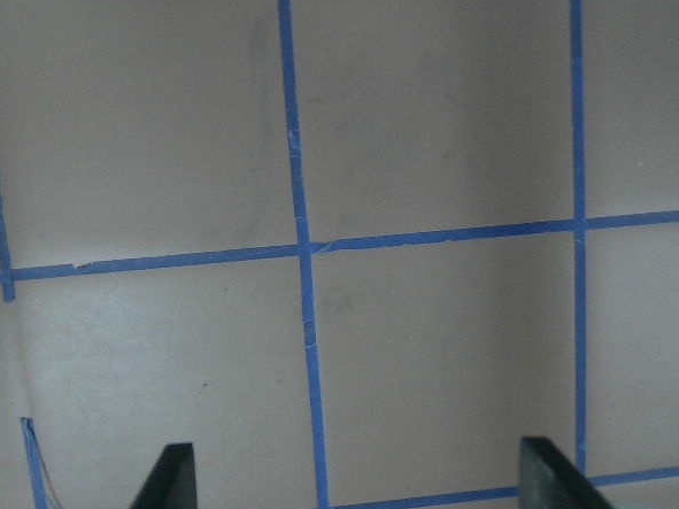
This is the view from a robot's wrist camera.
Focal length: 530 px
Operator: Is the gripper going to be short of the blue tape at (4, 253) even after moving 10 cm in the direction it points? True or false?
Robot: true
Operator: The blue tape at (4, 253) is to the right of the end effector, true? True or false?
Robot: false
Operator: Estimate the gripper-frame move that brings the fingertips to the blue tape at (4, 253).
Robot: 26.7 cm left / 3.2 cm up / 28.3 cm forward
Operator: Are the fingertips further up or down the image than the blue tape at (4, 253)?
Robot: down
